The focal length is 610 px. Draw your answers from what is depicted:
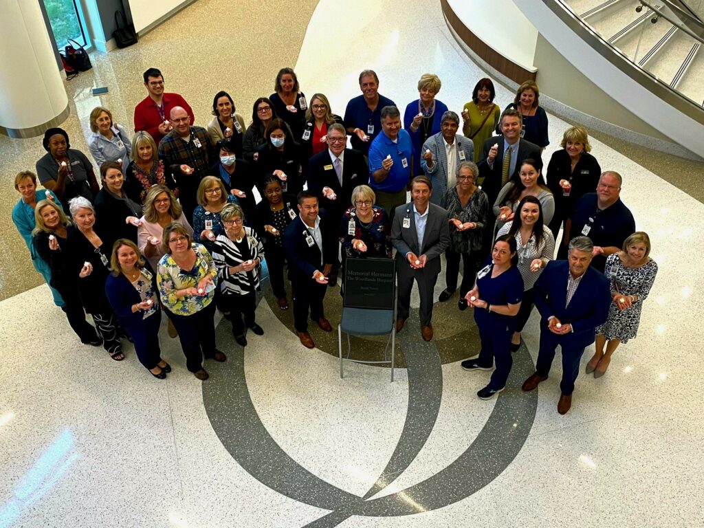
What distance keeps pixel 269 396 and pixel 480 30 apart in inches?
322

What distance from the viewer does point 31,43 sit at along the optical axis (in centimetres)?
829

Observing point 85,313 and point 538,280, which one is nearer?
point 538,280

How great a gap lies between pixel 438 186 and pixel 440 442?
2.44 m

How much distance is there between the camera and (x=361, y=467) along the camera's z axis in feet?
15.3

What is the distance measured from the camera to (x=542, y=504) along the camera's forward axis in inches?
172

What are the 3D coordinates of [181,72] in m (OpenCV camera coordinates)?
(-2.99, -3.36, 10.65)

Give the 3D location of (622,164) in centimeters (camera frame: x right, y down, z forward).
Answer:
(360, -132, 808)

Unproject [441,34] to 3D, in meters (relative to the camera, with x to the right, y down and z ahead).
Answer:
(1.77, -4.55, 12.00)

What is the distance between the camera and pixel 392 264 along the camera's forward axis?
513cm

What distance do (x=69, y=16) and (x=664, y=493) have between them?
11.6 meters

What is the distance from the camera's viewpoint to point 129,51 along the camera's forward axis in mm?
11367

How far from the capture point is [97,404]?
5188mm

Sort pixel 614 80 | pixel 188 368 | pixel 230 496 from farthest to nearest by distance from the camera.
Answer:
pixel 614 80 → pixel 188 368 → pixel 230 496

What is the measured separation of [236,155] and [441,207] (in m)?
2.33

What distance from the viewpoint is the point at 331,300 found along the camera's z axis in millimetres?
6176

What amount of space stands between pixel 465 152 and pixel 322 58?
6101mm

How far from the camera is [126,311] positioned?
479 cm

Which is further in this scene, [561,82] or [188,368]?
[561,82]

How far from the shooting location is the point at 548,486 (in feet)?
14.8

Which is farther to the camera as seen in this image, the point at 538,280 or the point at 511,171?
the point at 511,171

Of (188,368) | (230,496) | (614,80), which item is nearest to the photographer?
(230,496)

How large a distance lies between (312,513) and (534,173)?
3203mm
